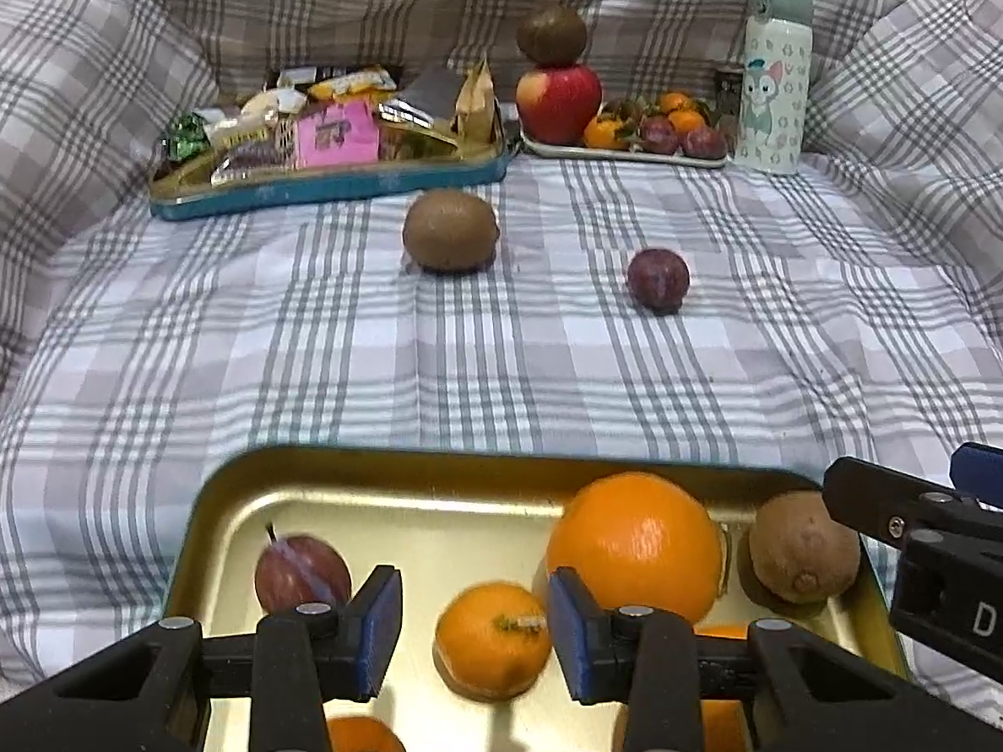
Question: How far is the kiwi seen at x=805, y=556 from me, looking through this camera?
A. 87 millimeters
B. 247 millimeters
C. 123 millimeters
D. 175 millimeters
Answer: B.

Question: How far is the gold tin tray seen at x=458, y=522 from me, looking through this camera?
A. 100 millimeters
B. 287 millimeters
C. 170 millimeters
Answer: B.

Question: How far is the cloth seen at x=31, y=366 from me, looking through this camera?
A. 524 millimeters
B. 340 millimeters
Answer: B.

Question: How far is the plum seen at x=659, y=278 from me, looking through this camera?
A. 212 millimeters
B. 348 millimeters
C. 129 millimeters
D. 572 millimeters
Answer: B.

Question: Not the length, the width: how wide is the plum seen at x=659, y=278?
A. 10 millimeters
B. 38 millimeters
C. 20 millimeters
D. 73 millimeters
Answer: B.

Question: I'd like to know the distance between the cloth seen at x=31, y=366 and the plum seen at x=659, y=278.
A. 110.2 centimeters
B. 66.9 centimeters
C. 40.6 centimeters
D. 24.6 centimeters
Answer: C.

